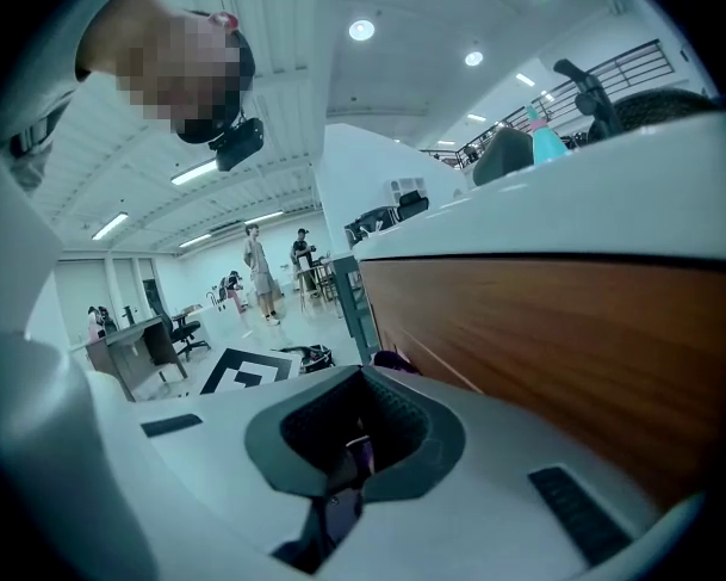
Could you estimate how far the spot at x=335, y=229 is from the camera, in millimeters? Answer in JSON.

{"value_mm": 2930}

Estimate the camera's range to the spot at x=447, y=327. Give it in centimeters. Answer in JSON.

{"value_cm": 10.0}

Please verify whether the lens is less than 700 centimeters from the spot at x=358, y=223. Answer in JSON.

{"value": true}

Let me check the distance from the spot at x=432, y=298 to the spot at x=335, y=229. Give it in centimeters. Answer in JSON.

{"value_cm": 305.1}

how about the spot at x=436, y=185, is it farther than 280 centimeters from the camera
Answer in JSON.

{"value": true}

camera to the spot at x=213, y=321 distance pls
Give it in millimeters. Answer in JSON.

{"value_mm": 2780}

